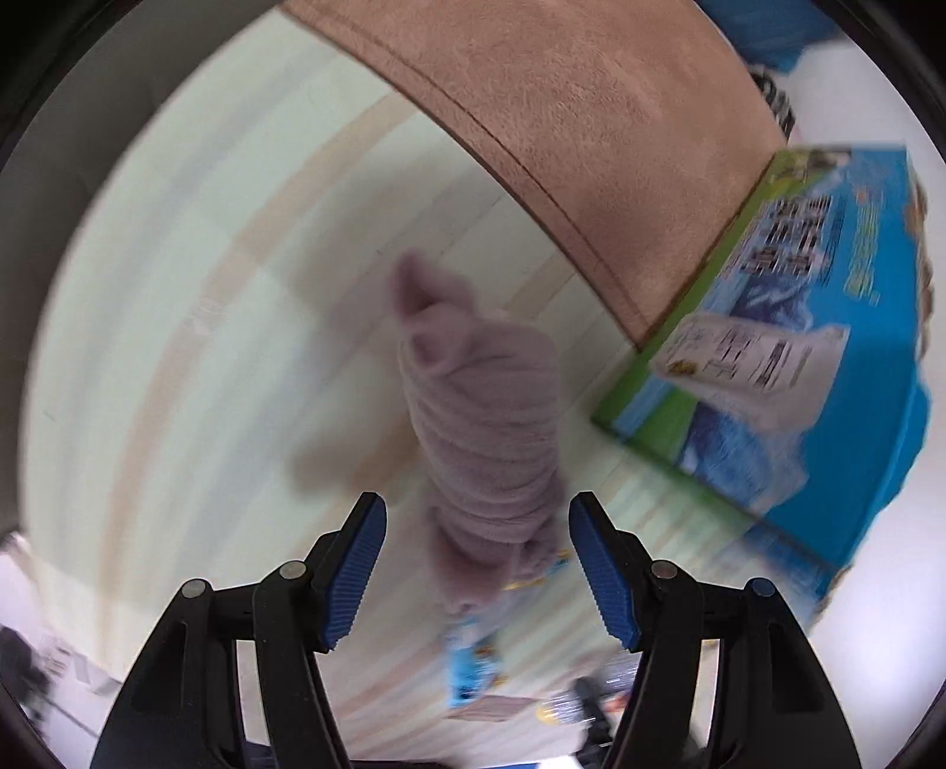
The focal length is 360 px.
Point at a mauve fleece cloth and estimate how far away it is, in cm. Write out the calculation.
Pixel: (485, 426)
Endpoints: (417, 437), (559, 413)
Size in the image = sqrt((559 - 417)^2 + (437 - 413)^2) = 144 px
Physical size: about 3.7 cm
Distance = focal length * physical size / size in the image = 360 * 3.7 / 144 = 9.2 cm
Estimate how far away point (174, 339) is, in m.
0.083
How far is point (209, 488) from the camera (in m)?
0.099
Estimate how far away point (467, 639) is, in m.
0.154
